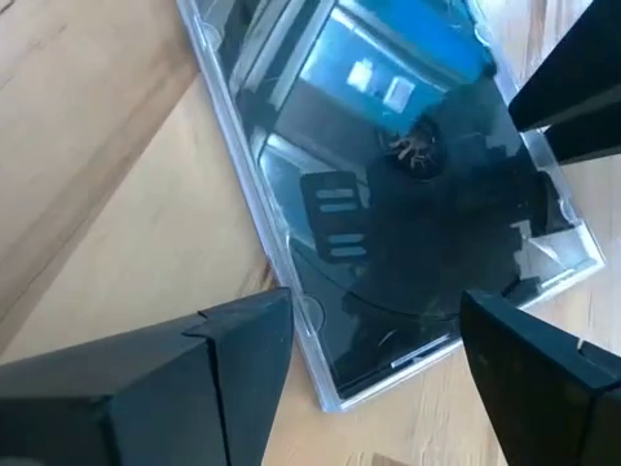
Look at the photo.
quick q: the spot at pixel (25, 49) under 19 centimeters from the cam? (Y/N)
Y
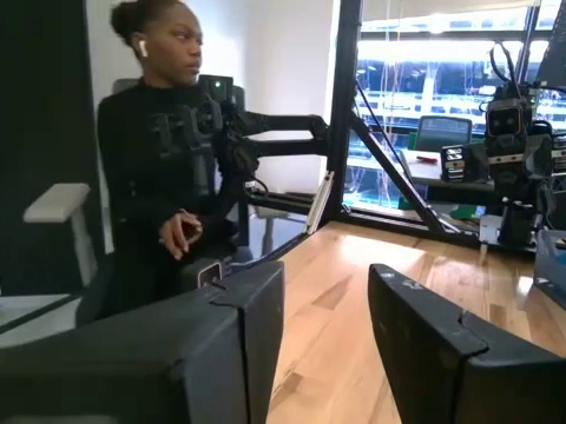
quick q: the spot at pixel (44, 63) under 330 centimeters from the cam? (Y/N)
Y
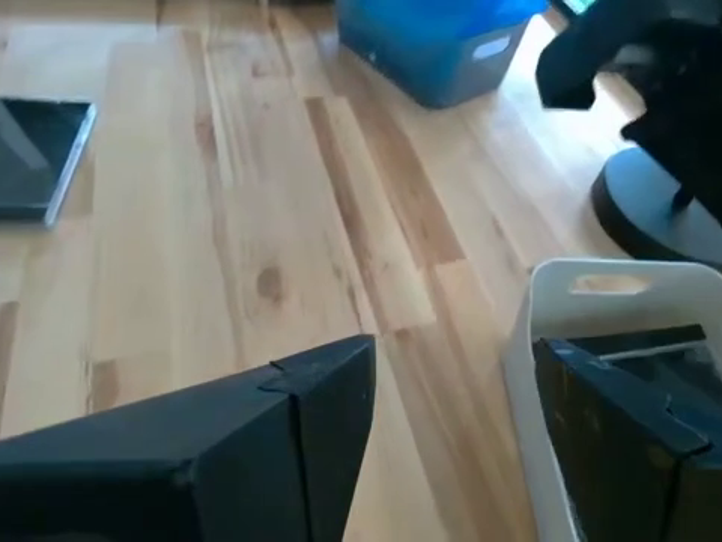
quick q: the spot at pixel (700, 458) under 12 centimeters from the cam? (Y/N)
Y
